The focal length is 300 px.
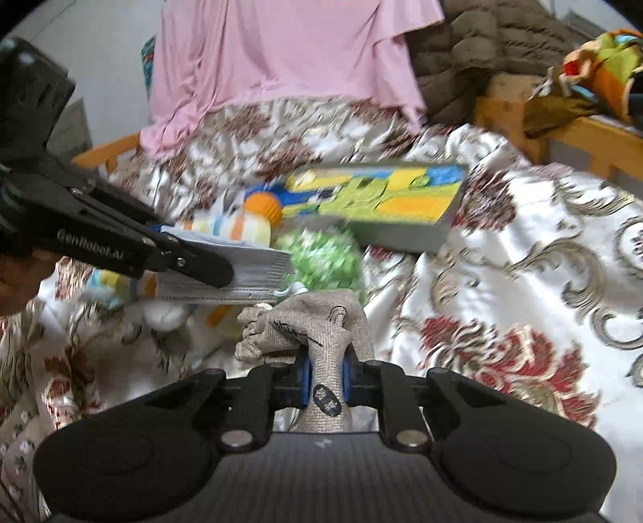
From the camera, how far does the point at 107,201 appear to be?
15.4cm

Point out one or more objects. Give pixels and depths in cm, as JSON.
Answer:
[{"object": "brown jacket", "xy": [474, 53], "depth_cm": 48.7}, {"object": "floral bedspread", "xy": [523, 282], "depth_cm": 25.6}, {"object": "beige printed drawstring pouch", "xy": [321, 326], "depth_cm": 12.7}]

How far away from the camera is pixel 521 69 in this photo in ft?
1.629

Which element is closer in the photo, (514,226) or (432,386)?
(432,386)

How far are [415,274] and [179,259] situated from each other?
228 mm

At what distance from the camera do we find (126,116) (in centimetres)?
112.2

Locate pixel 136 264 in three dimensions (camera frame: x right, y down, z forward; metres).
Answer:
(-0.082, -0.007, 0.111)

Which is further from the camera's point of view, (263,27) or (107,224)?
(263,27)

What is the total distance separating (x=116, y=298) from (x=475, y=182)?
500 millimetres

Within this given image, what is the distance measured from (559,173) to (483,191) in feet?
0.434

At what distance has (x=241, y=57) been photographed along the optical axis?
3.056 ft

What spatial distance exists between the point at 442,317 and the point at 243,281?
0.560 ft

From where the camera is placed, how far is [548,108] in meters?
0.337

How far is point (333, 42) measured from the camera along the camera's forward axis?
885 mm

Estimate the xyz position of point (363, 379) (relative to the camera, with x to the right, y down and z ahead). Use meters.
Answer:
(0.013, 0.033, 0.095)

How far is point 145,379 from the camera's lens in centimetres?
23.1

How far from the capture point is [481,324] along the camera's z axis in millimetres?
229

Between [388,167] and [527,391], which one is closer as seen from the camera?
[527,391]
